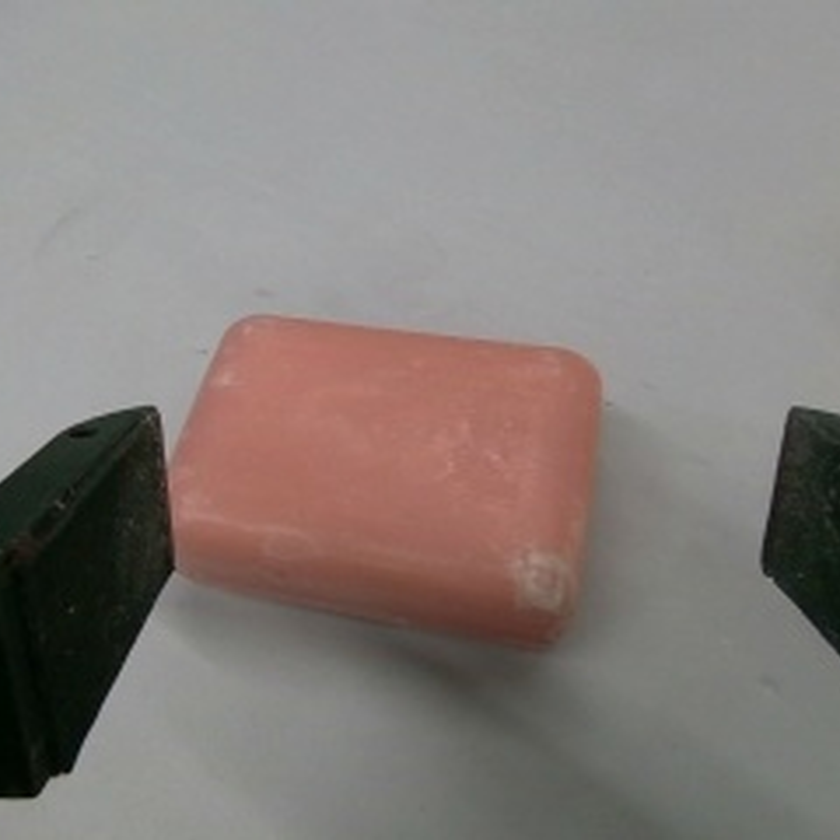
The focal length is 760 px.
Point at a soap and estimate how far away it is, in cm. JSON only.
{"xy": [393, 463], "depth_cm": 13.3}
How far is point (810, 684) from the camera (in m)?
0.133
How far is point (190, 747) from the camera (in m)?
0.139
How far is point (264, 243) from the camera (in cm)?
20.5
